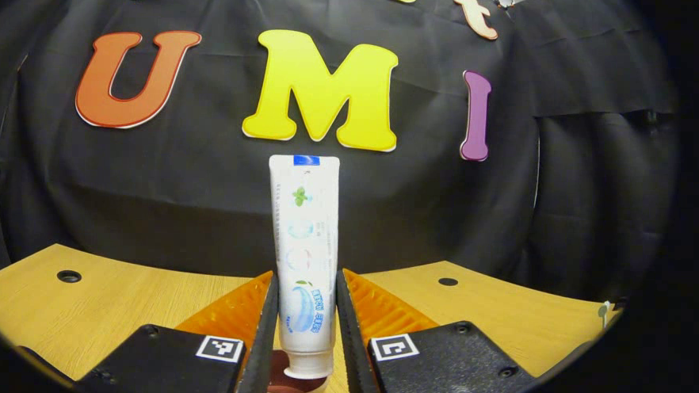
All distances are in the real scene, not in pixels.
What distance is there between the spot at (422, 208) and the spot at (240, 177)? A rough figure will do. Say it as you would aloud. forty-eight centimetres
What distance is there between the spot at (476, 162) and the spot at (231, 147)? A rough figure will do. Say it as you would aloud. seventy-three centimetres
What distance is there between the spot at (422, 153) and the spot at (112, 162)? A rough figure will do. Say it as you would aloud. seventy-seven centimetres
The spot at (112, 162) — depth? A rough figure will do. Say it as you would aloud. thirty-seven centimetres
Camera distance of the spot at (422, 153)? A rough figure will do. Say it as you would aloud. sixty-six centimetres
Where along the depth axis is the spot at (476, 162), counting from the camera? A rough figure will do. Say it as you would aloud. seventy-six centimetres
